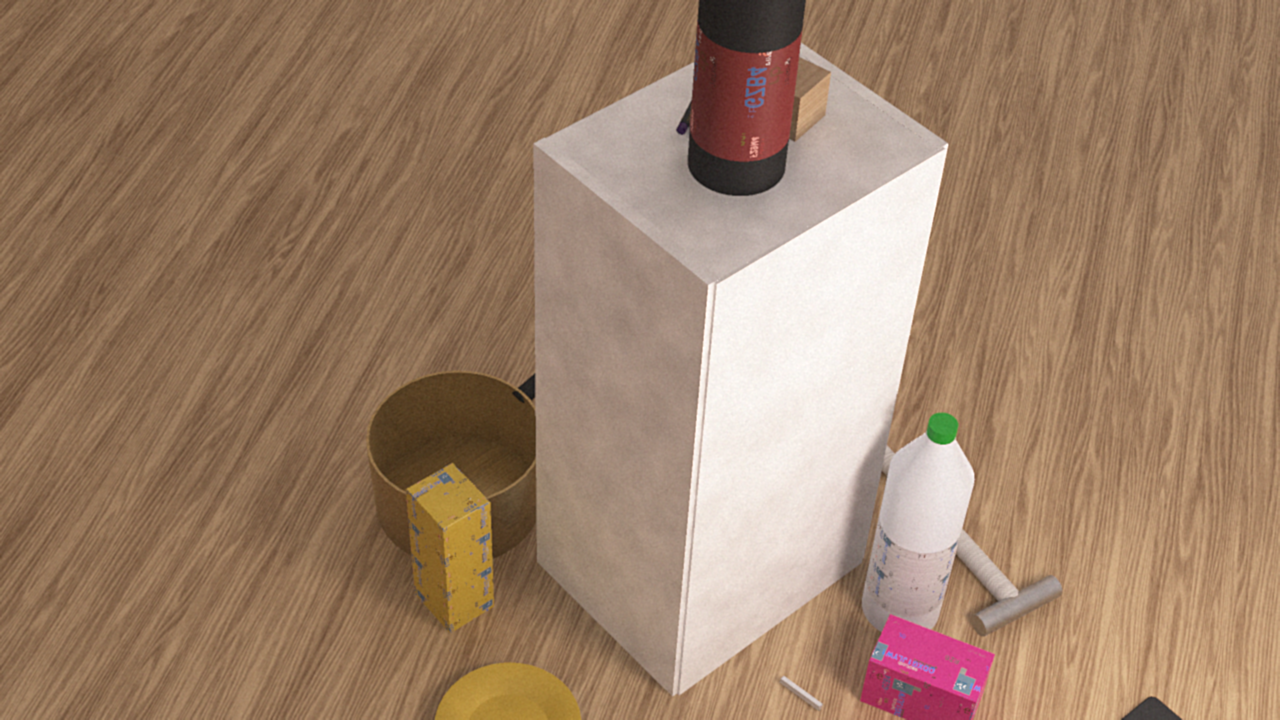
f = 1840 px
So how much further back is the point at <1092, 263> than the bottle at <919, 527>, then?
1.9 ft
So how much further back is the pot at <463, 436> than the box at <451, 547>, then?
1.0 ft
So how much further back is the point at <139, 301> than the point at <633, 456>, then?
1.9 ft
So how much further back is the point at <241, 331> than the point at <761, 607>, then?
1.1 ft
